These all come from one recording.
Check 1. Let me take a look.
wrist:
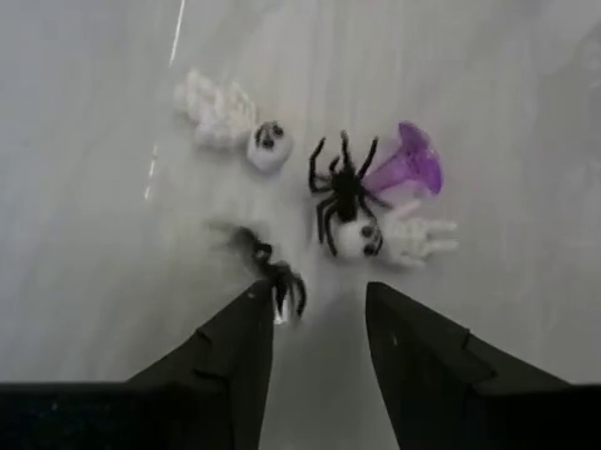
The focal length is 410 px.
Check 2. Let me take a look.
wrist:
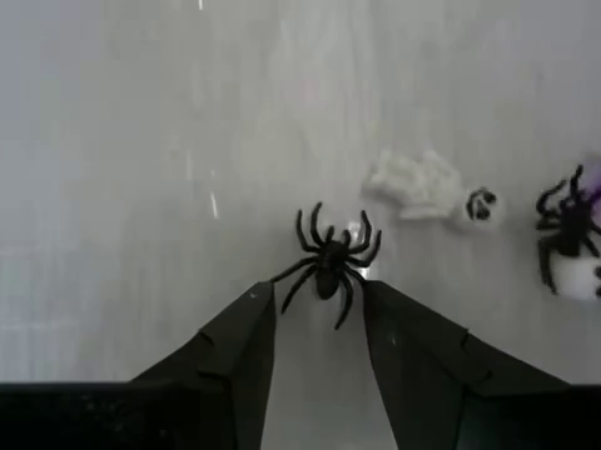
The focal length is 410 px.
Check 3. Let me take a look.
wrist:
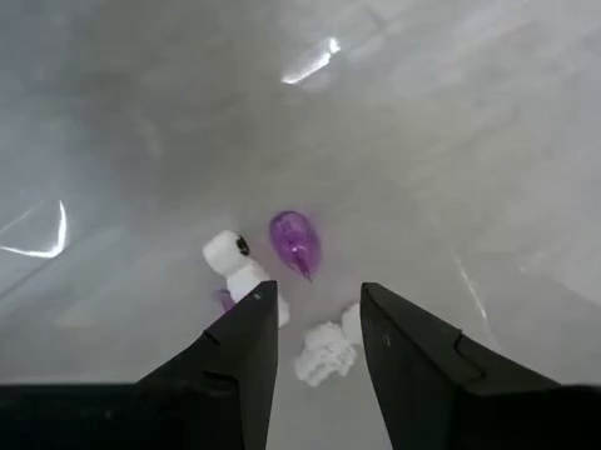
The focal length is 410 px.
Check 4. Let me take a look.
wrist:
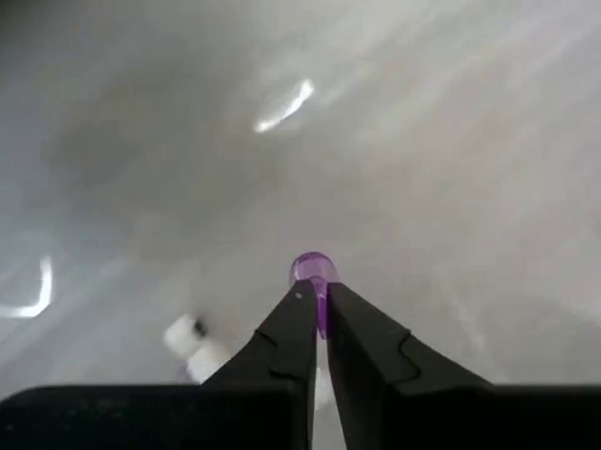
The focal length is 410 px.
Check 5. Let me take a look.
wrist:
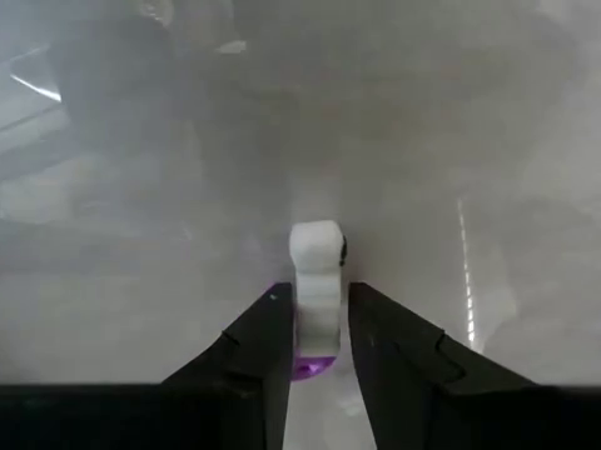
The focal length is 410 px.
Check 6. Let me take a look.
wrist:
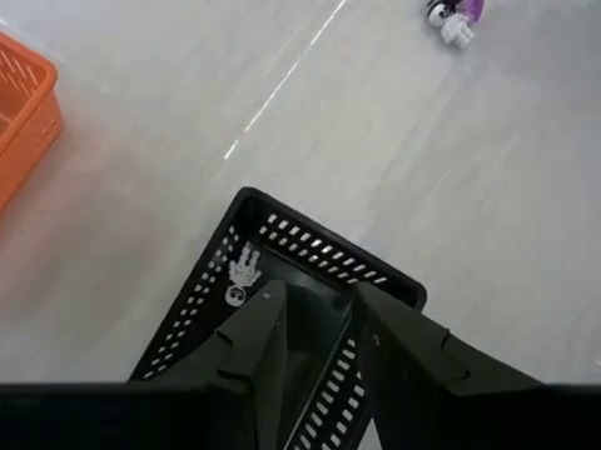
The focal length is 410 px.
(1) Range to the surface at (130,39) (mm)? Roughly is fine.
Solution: 255
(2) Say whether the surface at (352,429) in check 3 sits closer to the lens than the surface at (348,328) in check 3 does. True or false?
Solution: false
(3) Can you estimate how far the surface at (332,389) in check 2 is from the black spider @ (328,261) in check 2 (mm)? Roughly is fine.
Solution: 34
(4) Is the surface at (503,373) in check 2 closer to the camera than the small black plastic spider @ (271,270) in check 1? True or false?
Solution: true
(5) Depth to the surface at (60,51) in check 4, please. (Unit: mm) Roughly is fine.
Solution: 115
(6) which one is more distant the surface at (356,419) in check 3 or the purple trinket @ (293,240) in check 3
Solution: surface at (356,419) in check 3
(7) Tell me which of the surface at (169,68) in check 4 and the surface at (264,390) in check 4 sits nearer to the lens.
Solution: surface at (264,390) in check 4
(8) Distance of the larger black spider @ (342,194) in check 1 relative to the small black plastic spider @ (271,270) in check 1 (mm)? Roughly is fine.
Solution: 30
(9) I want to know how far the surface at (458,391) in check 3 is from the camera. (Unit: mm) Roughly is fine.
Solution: 58
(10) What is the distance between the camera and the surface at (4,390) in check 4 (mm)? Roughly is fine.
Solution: 140
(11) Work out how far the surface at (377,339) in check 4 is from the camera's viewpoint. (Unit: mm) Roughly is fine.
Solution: 73
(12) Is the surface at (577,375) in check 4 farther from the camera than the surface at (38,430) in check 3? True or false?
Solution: true
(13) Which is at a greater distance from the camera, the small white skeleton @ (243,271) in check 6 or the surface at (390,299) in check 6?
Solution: small white skeleton @ (243,271) in check 6
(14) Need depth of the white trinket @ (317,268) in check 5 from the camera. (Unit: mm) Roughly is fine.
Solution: 99
